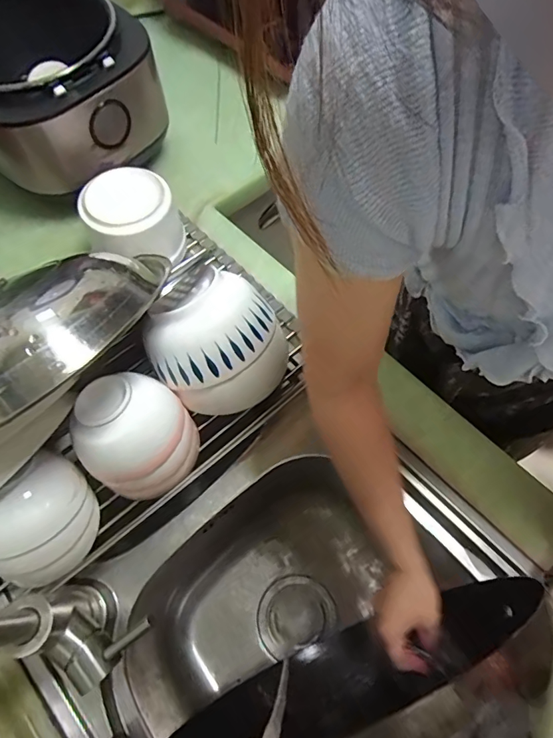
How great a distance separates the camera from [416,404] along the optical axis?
54.0 centimetres

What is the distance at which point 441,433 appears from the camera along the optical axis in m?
0.521

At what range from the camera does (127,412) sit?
42.6 cm

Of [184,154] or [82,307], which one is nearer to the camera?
[82,307]

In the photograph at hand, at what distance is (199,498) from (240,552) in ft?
0.610

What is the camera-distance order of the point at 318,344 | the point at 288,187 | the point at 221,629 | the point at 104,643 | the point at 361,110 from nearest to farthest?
the point at 288,187 < the point at 361,110 < the point at 318,344 < the point at 104,643 < the point at 221,629

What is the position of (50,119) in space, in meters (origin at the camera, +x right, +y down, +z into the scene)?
(-0.276, -0.305, 0.550)

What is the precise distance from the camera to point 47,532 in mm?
420

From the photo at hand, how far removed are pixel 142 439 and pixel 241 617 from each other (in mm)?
361

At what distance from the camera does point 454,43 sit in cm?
17.7

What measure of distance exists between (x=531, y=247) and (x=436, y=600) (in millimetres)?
365

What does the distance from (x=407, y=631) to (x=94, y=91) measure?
2.345ft

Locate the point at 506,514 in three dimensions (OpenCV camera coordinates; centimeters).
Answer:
(24.5, 15.5, 47.9)

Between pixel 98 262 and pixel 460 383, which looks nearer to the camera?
pixel 98 262

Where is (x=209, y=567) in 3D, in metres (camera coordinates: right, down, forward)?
(-0.094, 0.277, 0.629)

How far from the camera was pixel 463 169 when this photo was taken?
21.1cm

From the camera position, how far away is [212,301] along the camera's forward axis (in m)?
0.460

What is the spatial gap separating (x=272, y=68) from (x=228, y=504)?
1.462 feet

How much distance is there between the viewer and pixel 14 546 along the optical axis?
40.6 cm

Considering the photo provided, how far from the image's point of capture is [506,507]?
0.481 m

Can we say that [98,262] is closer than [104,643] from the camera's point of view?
No

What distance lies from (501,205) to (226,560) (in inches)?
23.01

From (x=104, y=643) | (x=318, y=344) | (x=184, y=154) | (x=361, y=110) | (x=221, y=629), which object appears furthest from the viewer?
(x=184, y=154)
